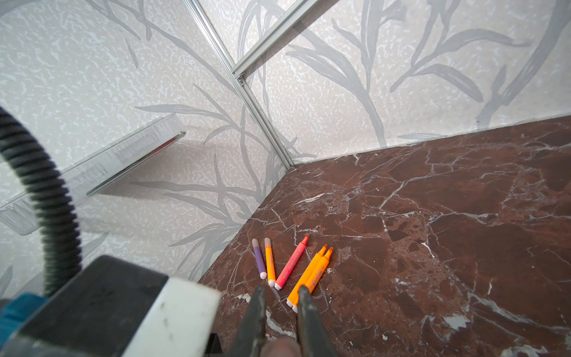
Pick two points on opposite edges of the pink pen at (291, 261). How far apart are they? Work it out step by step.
Real size ≈ 12.0 cm
Edges: (276, 289), (307, 235)
Apparent size = sqrt((307 - 276)^2 + (289 - 235)^2) = 62 px
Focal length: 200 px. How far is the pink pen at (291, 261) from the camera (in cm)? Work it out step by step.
Depth = focal length * real size / apparent size = 200 * 12.0 / 62 = 38.7 cm
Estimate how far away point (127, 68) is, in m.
0.548
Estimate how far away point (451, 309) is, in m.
0.230
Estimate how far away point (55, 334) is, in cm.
4.8
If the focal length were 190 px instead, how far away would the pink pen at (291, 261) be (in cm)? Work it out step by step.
Depth = focal length * real size / apparent size = 190 * 12.0 / 62 = 36.8 cm
